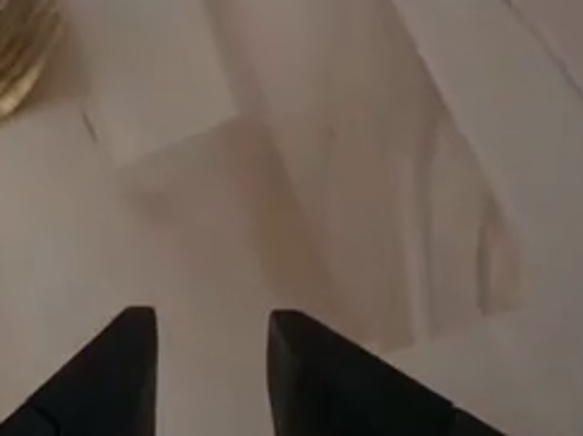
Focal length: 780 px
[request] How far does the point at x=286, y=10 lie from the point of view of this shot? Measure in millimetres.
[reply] 236 mm
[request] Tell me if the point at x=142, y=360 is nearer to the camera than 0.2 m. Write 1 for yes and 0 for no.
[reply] 1
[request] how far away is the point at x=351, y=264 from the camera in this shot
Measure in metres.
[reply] 0.212 m
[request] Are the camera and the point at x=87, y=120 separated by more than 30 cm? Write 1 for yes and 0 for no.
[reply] 0
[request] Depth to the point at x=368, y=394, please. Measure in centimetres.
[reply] 8.1 cm
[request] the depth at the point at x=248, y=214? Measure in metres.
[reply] 0.221 m
